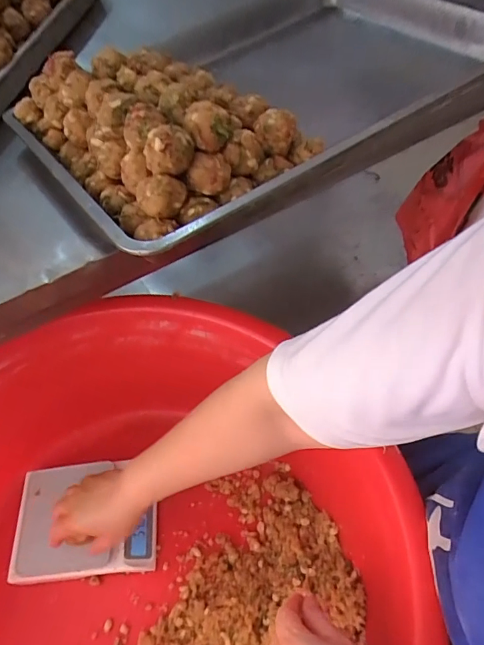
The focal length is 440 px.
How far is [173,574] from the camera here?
0.55 metres

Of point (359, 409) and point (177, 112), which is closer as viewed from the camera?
point (359, 409)

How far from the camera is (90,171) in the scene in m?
0.51

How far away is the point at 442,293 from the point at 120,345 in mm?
467

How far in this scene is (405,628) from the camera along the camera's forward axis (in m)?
0.37

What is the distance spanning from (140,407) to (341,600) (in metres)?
0.39

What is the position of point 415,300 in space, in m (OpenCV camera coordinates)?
(0.101, -0.012, 0.261)

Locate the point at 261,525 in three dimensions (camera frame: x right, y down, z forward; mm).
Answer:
(27, 281, 584)

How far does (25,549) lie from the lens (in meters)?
0.54

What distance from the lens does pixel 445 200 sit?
0.97 m

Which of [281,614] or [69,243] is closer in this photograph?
[281,614]

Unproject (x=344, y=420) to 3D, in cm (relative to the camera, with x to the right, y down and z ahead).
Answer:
(7.5, 7.2, 31.7)

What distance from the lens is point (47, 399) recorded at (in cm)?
62.9

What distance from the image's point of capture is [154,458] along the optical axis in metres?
0.44

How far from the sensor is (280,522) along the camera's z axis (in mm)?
574

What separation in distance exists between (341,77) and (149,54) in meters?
0.28

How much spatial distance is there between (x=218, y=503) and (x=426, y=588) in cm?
30.2

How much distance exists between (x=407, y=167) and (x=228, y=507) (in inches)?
43.94

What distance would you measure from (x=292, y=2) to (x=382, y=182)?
0.69 meters

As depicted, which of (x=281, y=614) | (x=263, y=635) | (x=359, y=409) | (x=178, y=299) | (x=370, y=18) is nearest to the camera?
(x=359, y=409)

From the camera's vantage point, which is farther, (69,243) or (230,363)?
(230,363)

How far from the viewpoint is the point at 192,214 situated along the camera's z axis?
0.45 metres

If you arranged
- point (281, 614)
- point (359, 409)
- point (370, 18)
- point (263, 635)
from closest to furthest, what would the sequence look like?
1. point (359, 409)
2. point (281, 614)
3. point (263, 635)
4. point (370, 18)
